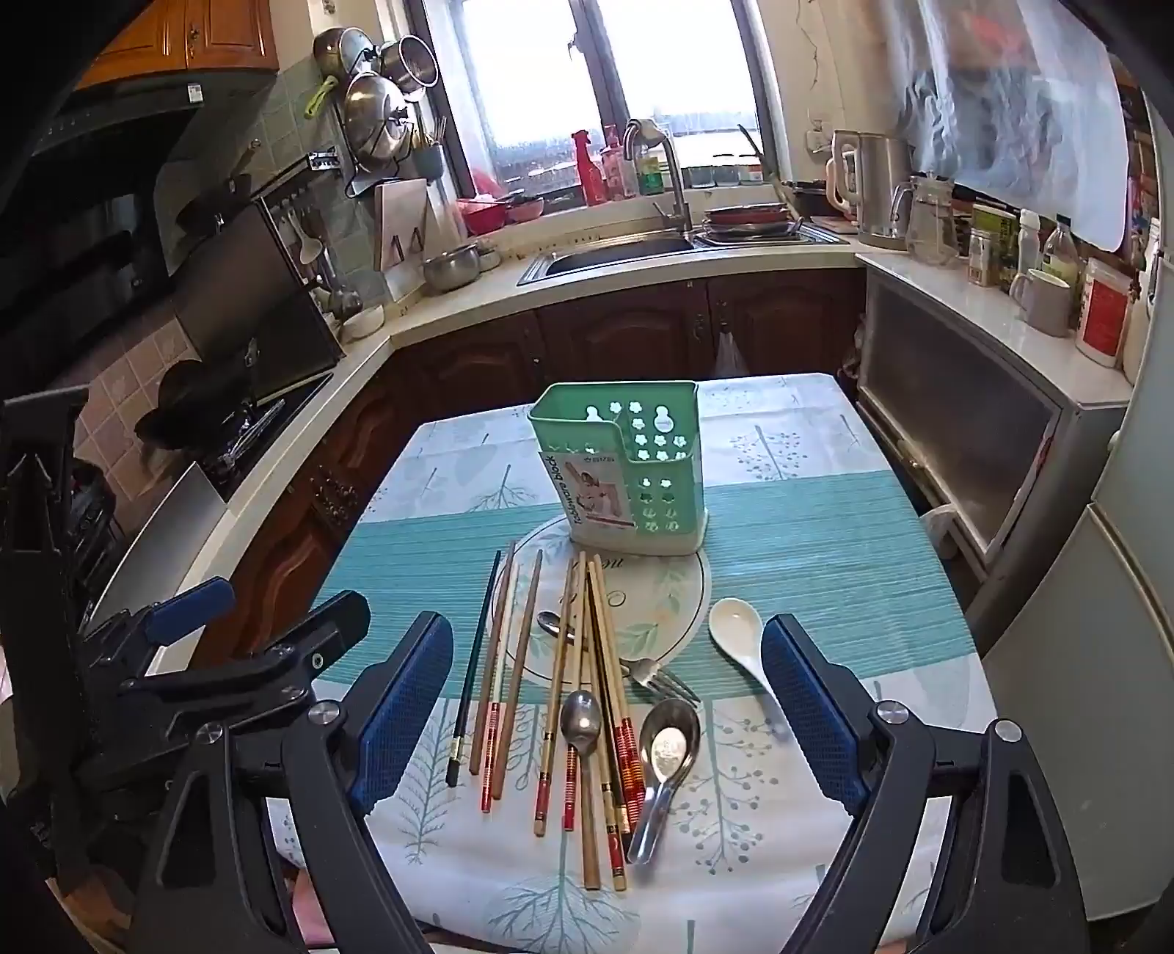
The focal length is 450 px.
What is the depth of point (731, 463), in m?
0.500
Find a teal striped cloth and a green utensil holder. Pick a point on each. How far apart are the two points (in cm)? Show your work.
Teal striped cloth: at (837, 551), depth ≈ 37.9 cm
Green utensil holder: at (617, 445), depth ≈ 34.7 cm
Gap across the image ≈ 22.5 cm
Depth gap = 37.9 - 34.7 = 3.2 cm
Distance = √(gap across the image² + depth gap²) = √(22.5² + 3.2²) = 22.7 cm
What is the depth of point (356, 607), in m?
0.147
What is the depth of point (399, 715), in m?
0.079
